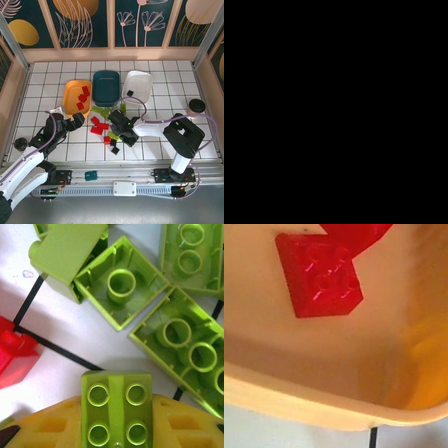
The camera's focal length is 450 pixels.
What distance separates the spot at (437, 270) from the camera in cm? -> Around 26.4 centimetres
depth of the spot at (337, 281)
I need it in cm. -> Around 23.9 centimetres
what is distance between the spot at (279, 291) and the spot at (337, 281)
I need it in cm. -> Around 3.2 centimetres
